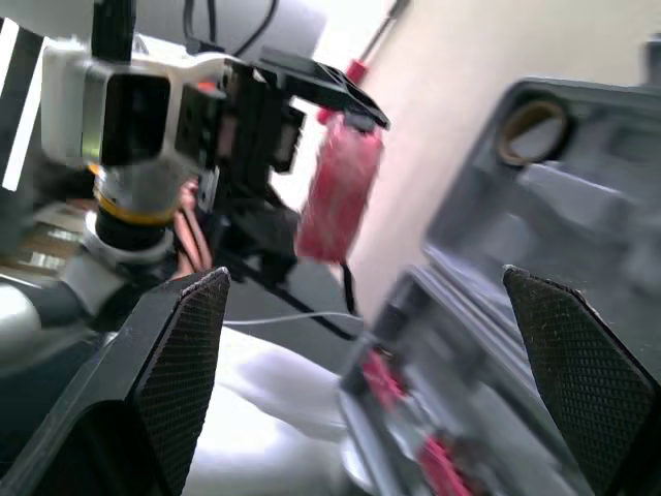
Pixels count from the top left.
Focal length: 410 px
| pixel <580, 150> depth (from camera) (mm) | 203 |
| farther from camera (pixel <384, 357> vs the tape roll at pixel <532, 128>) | pixel <384, 357> |
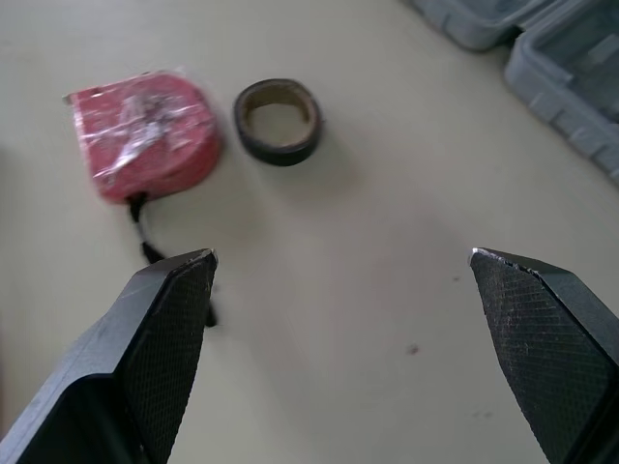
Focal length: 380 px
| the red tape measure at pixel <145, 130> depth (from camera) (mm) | 161 |
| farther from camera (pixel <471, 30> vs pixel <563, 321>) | pixel <471, 30> |
